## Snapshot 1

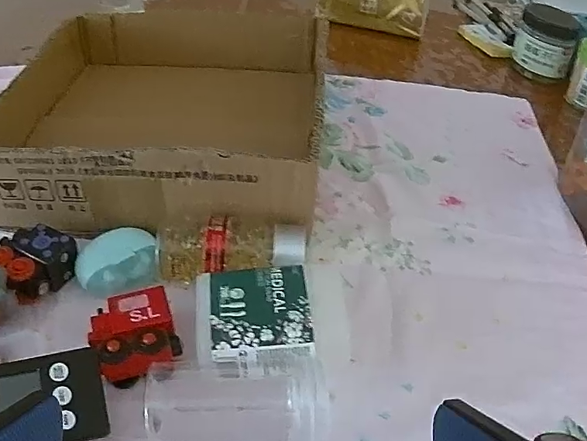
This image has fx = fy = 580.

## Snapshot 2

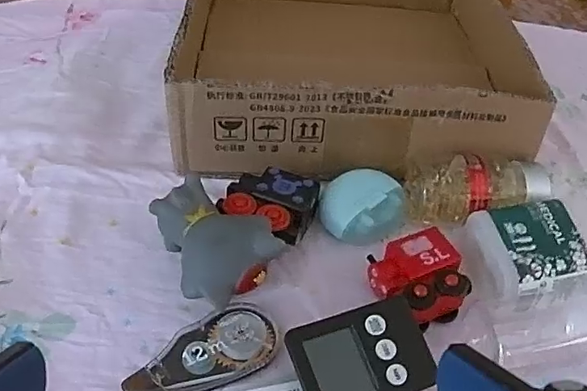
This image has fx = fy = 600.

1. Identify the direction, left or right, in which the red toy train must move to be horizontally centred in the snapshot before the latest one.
right
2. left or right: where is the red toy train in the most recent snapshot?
right
